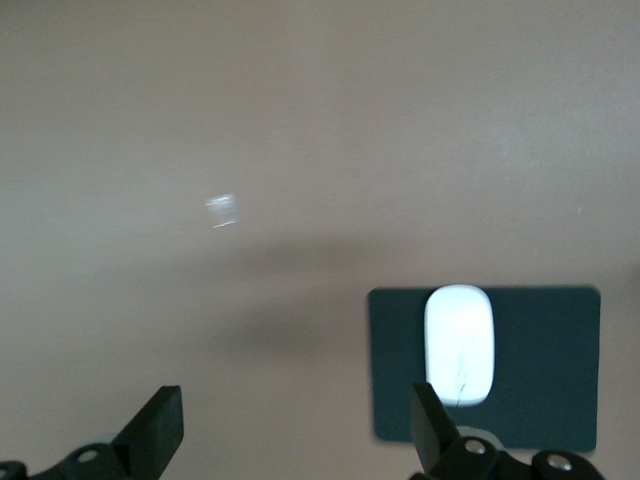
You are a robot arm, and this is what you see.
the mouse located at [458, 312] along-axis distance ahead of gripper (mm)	182
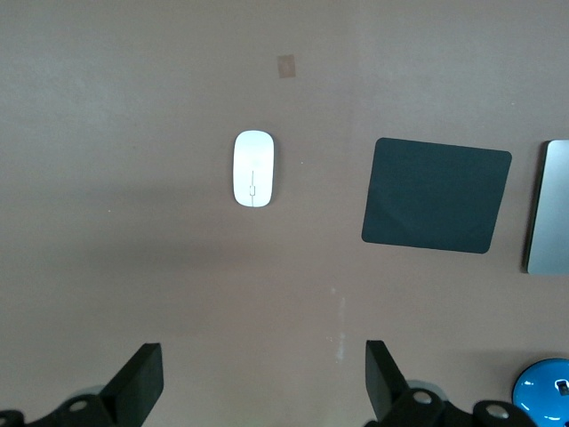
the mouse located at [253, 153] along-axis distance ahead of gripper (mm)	351
